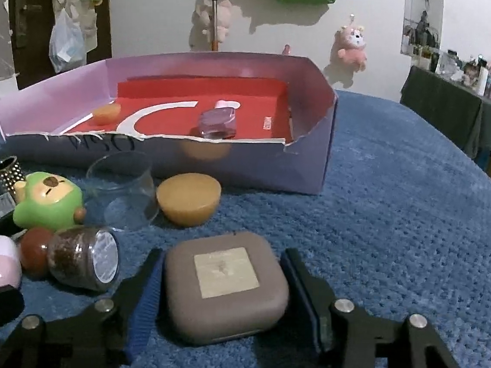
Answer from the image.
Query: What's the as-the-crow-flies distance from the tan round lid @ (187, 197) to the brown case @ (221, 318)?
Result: 7.7 centimeters
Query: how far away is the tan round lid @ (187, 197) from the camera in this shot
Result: 14.8 centimeters
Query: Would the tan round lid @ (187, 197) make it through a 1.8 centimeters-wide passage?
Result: no
